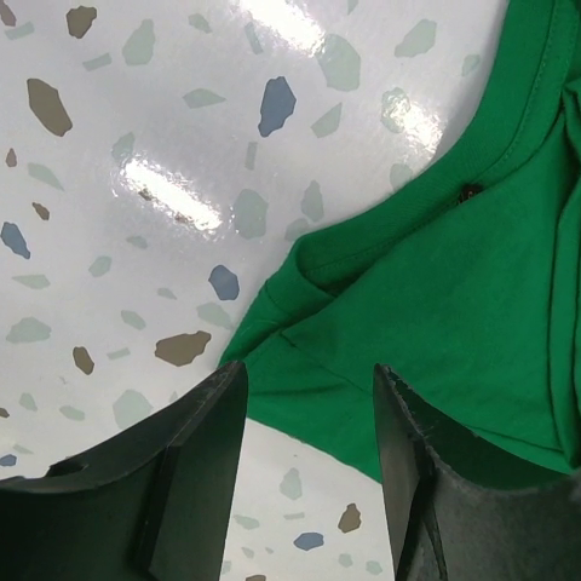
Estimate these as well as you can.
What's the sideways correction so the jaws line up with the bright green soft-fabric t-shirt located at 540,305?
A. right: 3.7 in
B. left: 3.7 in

A

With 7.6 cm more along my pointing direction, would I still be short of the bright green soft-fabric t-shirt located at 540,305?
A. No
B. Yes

A

